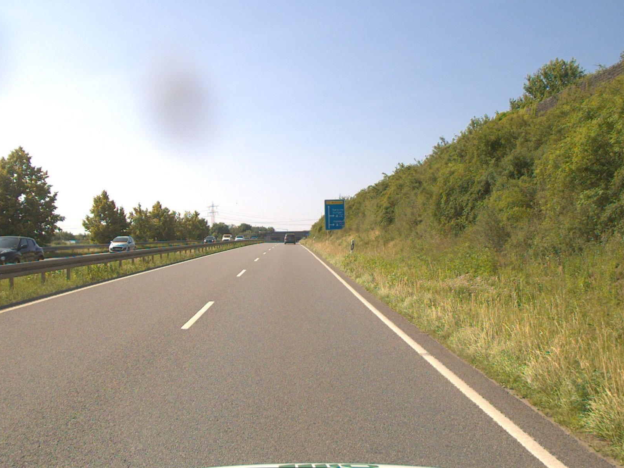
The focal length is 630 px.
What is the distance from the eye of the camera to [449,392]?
20.3 feet

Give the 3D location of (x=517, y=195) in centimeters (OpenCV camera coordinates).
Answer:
(639, -112, 1977)

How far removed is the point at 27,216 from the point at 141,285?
110 ft

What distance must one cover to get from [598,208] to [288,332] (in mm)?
8244

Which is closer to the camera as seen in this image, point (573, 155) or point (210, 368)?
point (210, 368)

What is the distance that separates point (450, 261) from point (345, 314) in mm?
10617

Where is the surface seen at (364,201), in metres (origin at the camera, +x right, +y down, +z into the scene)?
(5.10, -3.04, 61.65)

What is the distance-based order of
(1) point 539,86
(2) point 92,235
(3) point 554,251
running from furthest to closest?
(2) point 92,235 → (1) point 539,86 → (3) point 554,251

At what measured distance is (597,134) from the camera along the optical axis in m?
14.2

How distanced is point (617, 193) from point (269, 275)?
11.7m

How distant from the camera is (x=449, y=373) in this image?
23.1ft

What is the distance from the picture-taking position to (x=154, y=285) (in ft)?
58.4

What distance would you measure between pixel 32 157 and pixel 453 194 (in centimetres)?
3618

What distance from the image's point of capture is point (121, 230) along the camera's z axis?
250 feet

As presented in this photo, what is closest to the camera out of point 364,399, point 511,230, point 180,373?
point 364,399

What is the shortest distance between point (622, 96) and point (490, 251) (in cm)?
689

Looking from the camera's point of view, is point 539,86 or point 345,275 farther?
point 539,86

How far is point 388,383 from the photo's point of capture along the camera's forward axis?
653 centimetres

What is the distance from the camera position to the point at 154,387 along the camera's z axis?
243 inches

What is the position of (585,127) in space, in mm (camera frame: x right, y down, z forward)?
(6256, -2318, 14553)

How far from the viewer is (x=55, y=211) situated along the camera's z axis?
48072mm

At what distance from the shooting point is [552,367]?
20.4ft

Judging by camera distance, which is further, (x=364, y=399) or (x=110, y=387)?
(x=110, y=387)
